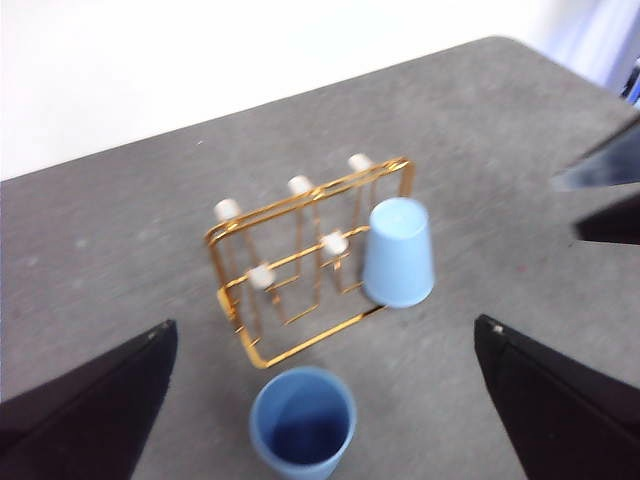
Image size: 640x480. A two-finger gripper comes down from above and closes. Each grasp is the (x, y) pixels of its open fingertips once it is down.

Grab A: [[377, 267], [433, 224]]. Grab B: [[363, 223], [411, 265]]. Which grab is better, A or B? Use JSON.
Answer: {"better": "A", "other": "blocked"}

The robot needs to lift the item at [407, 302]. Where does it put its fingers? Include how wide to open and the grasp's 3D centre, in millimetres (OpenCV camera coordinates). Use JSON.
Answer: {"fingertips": [[358, 235], [436, 250]], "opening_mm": 83, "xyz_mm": [74, 2, 483]}

